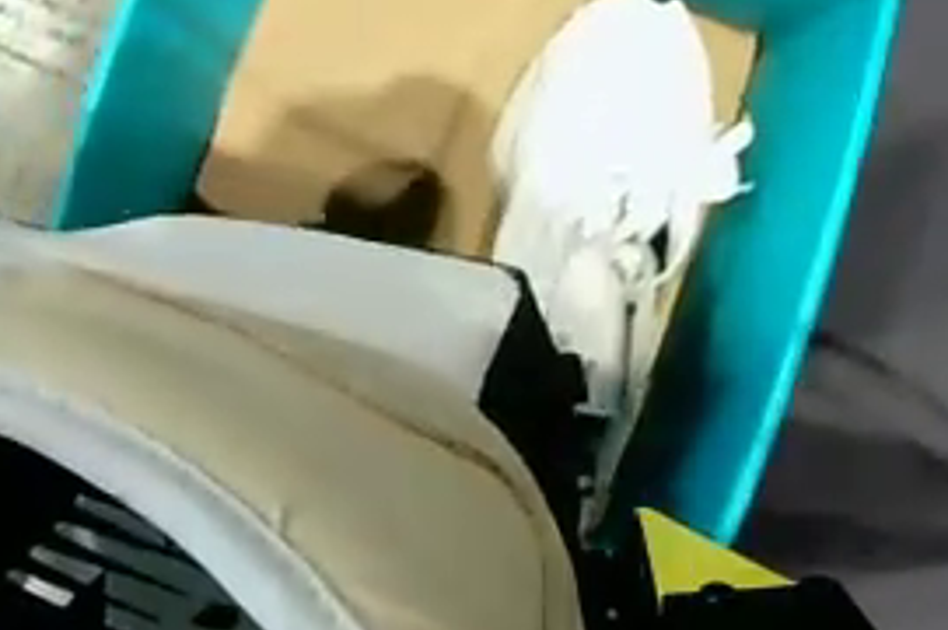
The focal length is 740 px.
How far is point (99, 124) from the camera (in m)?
0.24
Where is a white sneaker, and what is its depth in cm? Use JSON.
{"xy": [613, 159], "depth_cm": 32.5}
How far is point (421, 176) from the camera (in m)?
0.39
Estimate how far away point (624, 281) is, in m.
0.33
